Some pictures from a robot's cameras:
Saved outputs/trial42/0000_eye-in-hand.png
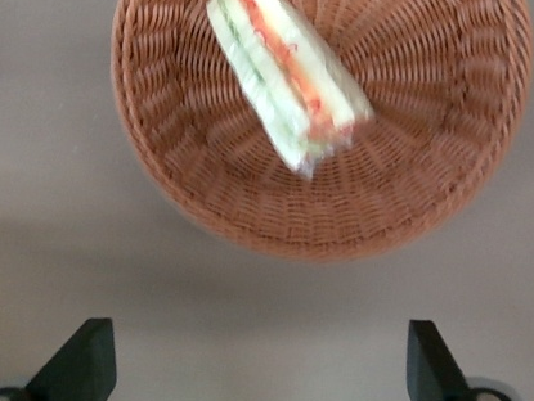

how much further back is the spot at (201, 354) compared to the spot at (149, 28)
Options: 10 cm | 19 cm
19 cm
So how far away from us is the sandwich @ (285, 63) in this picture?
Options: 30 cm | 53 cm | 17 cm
30 cm
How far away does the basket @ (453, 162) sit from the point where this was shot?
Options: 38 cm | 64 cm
38 cm
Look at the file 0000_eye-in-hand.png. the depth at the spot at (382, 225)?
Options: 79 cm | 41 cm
41 cm
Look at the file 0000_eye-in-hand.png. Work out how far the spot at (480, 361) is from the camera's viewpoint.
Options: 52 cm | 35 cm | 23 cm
52 cm
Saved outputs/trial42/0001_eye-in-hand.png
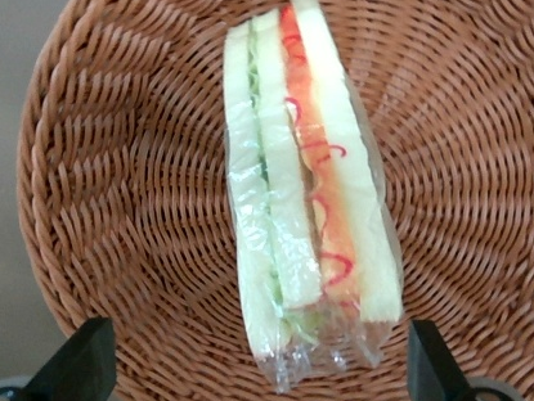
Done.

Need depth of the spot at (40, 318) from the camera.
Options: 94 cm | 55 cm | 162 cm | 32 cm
32 cm
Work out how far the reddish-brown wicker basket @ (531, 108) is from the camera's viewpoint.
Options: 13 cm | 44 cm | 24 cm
24 cm
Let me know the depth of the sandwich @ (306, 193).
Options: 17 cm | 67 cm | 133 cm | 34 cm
17 cm
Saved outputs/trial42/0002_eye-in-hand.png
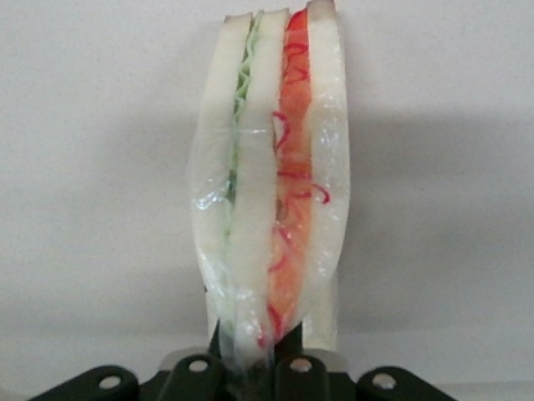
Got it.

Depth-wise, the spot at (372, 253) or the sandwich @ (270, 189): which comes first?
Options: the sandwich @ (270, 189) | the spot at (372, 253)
the sandwich @ (270, 189)
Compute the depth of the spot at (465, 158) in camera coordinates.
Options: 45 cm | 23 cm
23 cm
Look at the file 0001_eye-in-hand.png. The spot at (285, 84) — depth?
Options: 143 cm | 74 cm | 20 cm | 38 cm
20 cm
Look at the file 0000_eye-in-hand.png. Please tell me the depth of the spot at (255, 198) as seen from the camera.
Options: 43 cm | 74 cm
43 cm
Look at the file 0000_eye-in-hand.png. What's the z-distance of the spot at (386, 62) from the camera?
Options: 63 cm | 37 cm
37 cm
